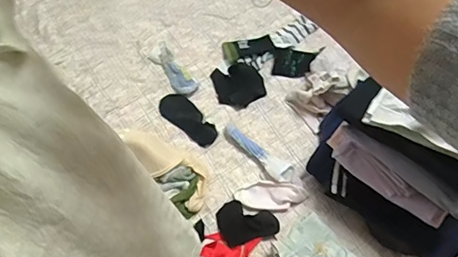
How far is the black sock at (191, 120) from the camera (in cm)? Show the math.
Edges: (162, 97), (215, 139)
Physical size: about 16.1 cm
Size in the image = sqrt((215 - 162)^2 + (139 - 97)^2) = 68 px
Focal length: about 420 px
Distance from the camera = focal length * physical size / size in the image = 420 * 16.1 / 68 = 99.4 cm
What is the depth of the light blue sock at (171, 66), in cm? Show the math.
Edges: (154, 47), (192, 94)
Physical size: about 15.0 cm
Size in the image = sqrt((192 - 154)^2 + (94 - 47)^2) = 60 px
Distance from the camera = focal length * physical size / size in the image = 420 * 15.0 / 60 = 105.0 cm
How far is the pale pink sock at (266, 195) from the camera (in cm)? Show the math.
Edges: (234, 193), (306, 198)
Physical size: about 15.4 cm
Size in the image = sqrt((306 - 234)^2 + (198 - 193)^2) = 72 px
Distance from the camera = focal length * physical size / size in the image = 420 * 15.4 / 72 = 89.8 cm
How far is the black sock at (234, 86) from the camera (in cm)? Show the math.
Edges: (216, 93), (262, 77)
Physical size: about 12.0 cm
Size in the image = sqrt((262 - 216)^2 + (93 - 77)^2) = 49 px
Distance from the camera = focal length * physical size / size in the image = 420 * 12.0 / 49 = 102.9 cm
